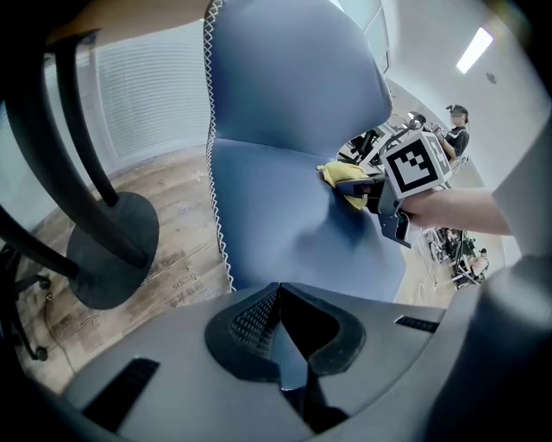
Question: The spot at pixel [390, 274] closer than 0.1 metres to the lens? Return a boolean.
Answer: false

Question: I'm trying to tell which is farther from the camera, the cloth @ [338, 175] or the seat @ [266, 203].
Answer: cloth

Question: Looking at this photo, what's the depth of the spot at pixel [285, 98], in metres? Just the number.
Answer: 0.19

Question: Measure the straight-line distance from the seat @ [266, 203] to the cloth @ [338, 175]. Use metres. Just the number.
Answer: 0.17

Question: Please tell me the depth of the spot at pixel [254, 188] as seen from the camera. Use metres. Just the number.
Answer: 0.19

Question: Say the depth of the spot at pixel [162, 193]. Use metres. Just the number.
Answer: 0.53

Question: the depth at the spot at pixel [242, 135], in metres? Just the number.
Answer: 0.23

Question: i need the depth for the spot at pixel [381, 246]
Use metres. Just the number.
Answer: 0.23

